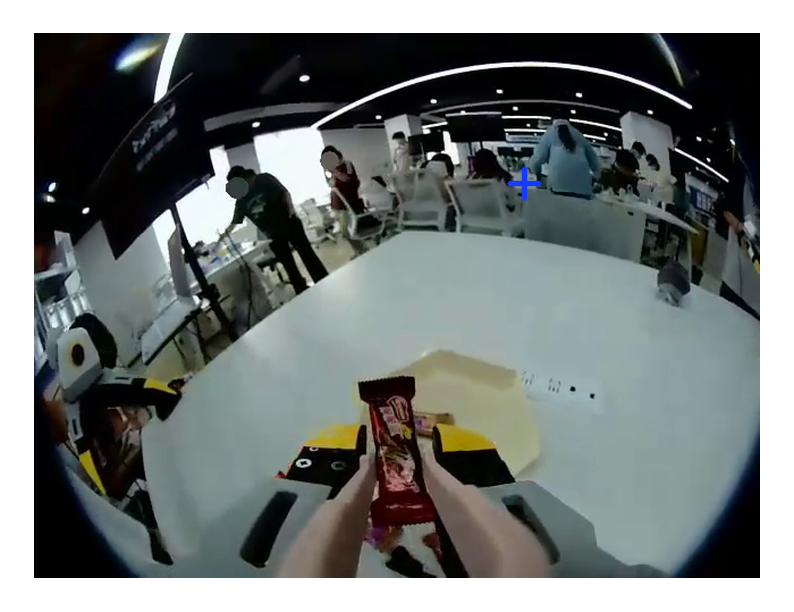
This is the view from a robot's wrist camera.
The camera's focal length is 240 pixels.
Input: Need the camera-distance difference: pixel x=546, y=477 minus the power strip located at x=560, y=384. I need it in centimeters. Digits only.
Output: -6.9
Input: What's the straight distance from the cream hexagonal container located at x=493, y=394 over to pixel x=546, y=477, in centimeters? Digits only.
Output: 10.7
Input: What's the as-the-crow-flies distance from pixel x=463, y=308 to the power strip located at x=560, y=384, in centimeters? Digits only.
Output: 17.5
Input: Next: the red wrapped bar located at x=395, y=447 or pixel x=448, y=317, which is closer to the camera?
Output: red wrapped bar located at x=395, y=447
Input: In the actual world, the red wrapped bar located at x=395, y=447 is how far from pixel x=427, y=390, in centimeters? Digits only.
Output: 16.6
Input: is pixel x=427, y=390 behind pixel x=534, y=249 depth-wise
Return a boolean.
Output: False
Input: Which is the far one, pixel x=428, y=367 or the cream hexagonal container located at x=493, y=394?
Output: pixel x=428, y=367
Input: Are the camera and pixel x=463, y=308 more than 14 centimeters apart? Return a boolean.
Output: True
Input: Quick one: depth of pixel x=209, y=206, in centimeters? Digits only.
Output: 275.0
